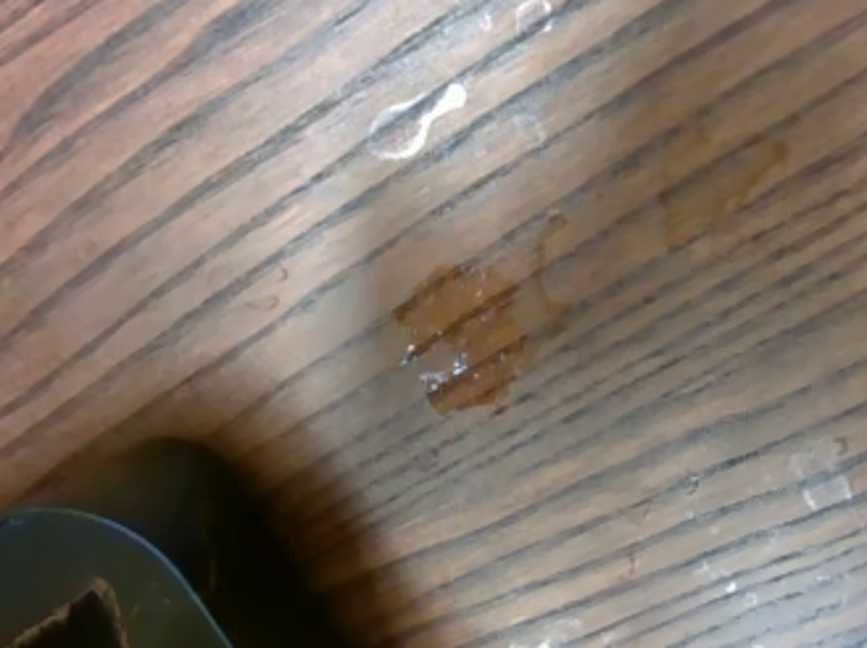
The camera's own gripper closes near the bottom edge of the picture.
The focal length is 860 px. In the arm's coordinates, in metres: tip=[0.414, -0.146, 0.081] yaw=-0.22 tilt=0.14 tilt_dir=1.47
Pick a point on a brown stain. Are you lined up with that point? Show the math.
Brown stain: at (465, 341)
Where the gripper would land: (539, 367)
Offset right in the image ≈ -0.016 m
Offset up in the image ≈ 0.006 m
Image right, in the arm's axes = (cos(yaw), sin(yaw)) = (cos(-0.22), sin(-0.22)) = (0.976, -0.218)
Image up, in the arm's axes = (-sin(yaw), cos(yaw)) = (0.218, 0.976)
Move = offset right × image right + offset up × image up = -0.016 × (0.976, -0.218) + 0.006 × (0.218, 0.976) = (-0.014, 0.009) m
New position = tip + move = (0.414, -0.146) + (-0.014, 0.009) = (0.400, -0.137) m
Length of the move = √((-0.014)² + 0.009²) = 0.017 m
Lined up (within 0.02 m)? 0.017 < 0.02, so yes
